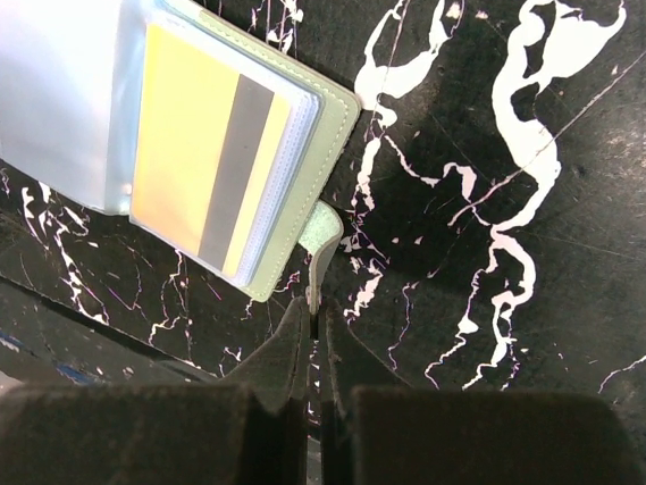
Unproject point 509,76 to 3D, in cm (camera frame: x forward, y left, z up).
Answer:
(12.0, -5.0, 4.5)

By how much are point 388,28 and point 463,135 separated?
0.04 metres

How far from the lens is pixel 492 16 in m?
0.12

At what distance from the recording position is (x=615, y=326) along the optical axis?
14.4 centimetres

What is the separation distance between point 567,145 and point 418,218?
0.161 feet

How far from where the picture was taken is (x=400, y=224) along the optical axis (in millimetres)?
156

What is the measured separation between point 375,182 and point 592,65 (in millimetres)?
68

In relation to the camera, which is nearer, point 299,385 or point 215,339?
point 299,385

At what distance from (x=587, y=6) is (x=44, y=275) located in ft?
0.97

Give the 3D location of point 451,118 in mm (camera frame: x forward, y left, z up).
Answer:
(131, -38, 36)

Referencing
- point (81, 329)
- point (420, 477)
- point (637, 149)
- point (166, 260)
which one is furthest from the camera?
point (81, 329)

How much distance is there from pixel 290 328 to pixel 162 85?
96 mm

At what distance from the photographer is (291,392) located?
0.07m

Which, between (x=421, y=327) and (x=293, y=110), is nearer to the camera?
(x=293, y=110)

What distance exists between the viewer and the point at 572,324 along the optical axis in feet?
0.49

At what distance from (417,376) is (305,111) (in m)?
0.12

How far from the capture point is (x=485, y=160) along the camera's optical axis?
0.13m

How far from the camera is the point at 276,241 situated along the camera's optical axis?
0.17m

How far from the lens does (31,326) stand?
1.055ft

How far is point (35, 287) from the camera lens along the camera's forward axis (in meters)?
0.28

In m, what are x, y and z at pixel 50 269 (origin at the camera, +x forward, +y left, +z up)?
(0.265, 0.164, -0.016)

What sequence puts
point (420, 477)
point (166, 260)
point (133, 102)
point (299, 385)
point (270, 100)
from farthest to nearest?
point (166, 260) → point (133, 102) → point (270, 100) → point (299, 385) → point (420, 477)

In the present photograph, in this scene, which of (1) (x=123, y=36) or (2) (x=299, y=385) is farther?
(1) (x=123, y=36)
